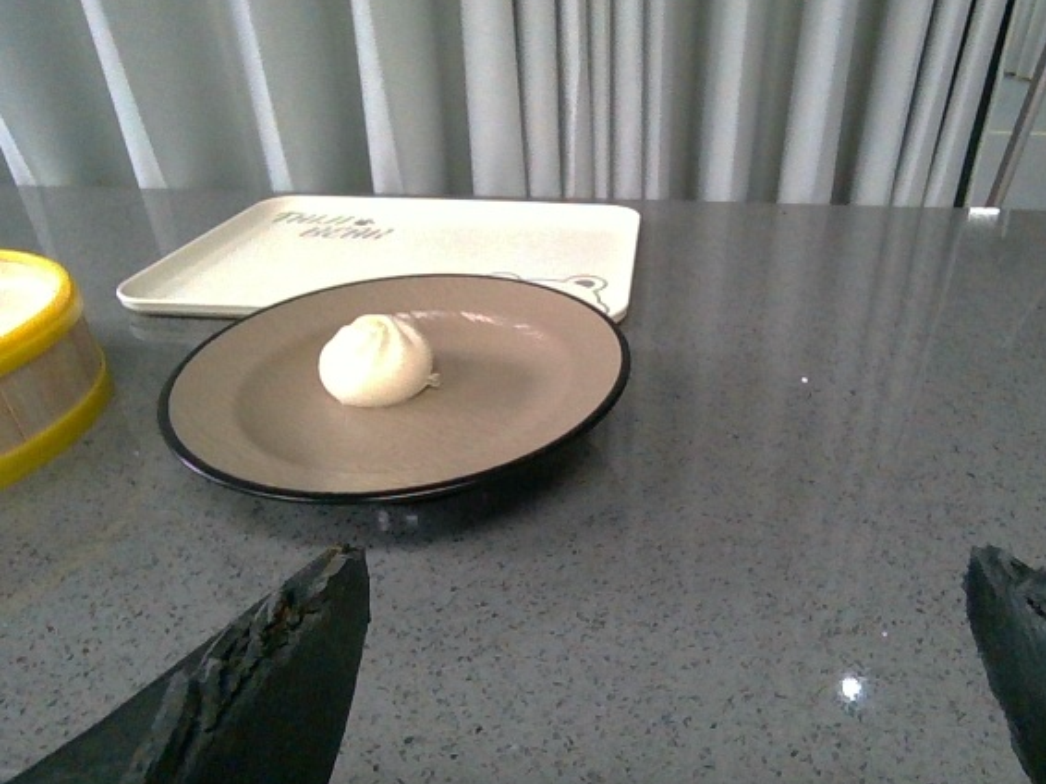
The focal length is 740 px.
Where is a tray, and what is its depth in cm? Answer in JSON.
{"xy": [292, 245], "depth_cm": 65.4}
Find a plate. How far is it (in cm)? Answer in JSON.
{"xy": [531, 365], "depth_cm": 40.9}
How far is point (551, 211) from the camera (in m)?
0.732
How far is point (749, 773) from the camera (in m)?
0.231
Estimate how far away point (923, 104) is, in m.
0.723
